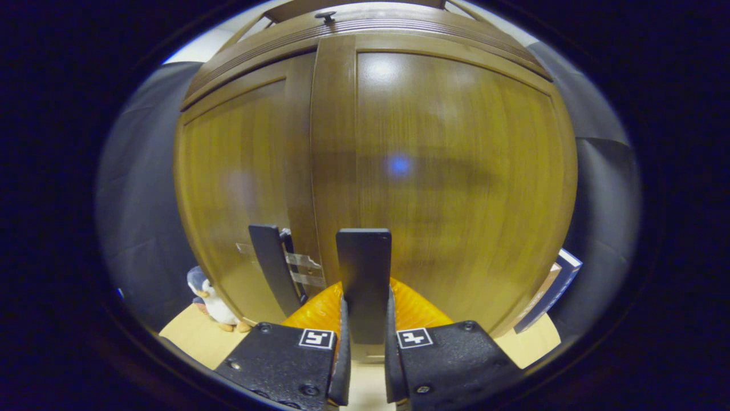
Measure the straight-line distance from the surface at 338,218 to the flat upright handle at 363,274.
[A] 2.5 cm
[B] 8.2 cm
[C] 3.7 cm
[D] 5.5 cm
[D]
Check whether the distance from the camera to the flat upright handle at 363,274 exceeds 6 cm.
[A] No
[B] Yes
[B]
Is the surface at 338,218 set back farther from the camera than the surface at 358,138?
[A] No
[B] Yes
[B]
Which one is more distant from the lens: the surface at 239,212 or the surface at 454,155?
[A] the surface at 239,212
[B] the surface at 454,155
[A]
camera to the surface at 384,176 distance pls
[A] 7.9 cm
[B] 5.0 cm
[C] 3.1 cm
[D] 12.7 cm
[D]
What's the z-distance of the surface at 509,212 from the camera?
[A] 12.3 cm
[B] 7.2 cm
[A]
